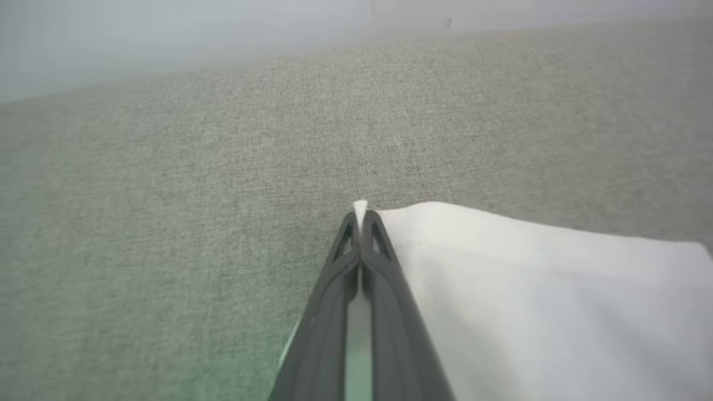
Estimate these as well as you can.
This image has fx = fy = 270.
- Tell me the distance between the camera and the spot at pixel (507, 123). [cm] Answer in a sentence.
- The camera sees the spot at pixel (507, 123) at a depth of 11.9 centimetres.
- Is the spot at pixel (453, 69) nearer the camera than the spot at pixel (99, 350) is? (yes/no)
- no
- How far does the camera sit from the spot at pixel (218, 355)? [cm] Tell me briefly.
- The depth of the spot at pixel (218, 355) is 8.0 centimetres.
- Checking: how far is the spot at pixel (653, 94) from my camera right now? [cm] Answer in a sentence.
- The distance between the lens and the spot at pixel (653, 94) is 12.9 centimetres.
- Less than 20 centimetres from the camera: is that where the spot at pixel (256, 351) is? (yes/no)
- yes
